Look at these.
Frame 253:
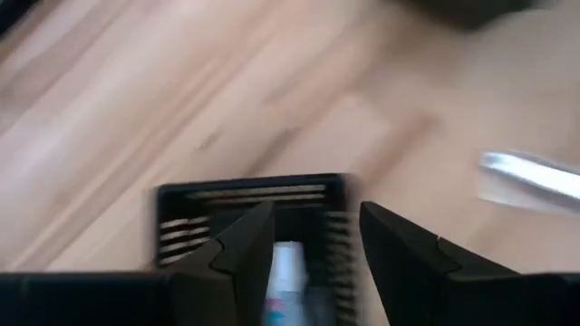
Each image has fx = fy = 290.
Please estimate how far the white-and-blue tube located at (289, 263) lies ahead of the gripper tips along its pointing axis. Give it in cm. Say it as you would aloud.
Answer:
Five centimetres
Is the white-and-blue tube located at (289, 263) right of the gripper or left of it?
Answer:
Left
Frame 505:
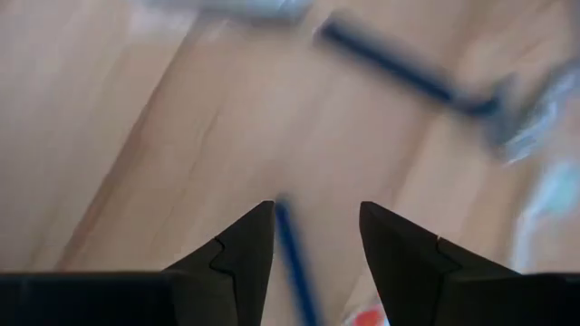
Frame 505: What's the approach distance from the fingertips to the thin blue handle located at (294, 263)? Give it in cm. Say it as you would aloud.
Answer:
Three centimetres
